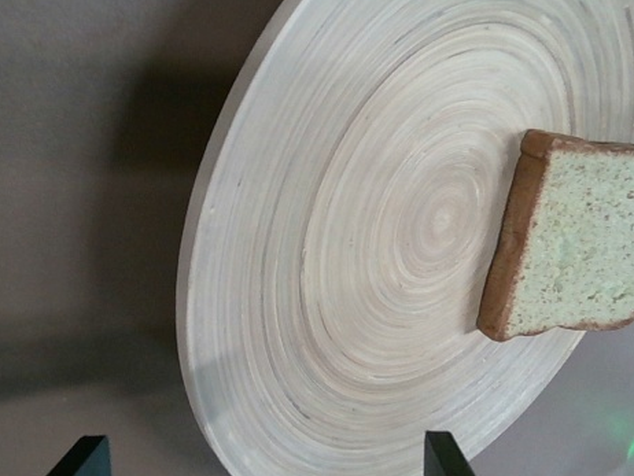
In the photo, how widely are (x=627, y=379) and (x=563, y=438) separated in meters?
0.128

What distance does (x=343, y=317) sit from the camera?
0.797ft

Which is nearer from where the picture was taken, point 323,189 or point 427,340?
point 323,189

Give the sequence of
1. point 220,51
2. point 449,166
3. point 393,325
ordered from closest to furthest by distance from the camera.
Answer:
point 220,51 → point 449,166 → point 393,325

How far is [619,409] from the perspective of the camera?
0.647 metres

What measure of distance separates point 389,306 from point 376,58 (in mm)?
123

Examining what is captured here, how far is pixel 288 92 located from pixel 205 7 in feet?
0.129

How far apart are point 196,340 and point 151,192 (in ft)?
0.173

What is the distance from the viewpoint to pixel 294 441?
0.230 m

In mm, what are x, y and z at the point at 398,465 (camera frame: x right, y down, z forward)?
(45, 125, 290)

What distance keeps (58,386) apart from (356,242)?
12.8 cm

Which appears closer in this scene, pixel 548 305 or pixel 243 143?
pixel 243 143

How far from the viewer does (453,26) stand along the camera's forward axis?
0.689ft

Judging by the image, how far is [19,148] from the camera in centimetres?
14.8

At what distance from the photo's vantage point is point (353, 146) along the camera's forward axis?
0.207 m

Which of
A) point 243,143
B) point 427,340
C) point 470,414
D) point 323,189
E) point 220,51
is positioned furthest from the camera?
point 470,414

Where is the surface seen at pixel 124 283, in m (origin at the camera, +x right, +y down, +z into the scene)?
(-0.068, 0.016, 0.185)

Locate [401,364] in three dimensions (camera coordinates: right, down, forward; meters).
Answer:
(0.045, 0.067, 0.284)

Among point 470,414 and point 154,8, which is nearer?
point 154,8

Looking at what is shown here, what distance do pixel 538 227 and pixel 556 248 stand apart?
0.80 inches

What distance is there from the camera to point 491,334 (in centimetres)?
30.2

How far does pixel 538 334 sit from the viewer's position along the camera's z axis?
1.110ft

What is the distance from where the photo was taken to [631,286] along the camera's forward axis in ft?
1.041
